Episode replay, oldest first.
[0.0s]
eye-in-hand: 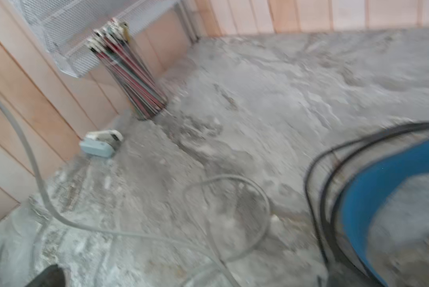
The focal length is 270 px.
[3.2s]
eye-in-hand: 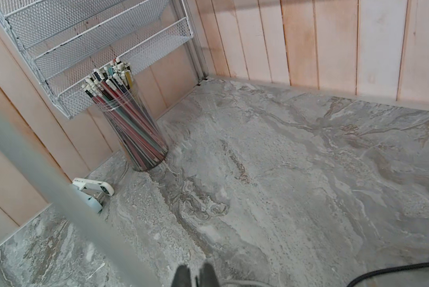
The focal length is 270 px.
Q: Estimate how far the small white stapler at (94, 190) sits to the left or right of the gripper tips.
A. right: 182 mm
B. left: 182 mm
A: B. left: 182 mm
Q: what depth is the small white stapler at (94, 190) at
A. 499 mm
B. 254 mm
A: A. 499 mm
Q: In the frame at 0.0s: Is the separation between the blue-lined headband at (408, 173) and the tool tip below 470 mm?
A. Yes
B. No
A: A. Yes
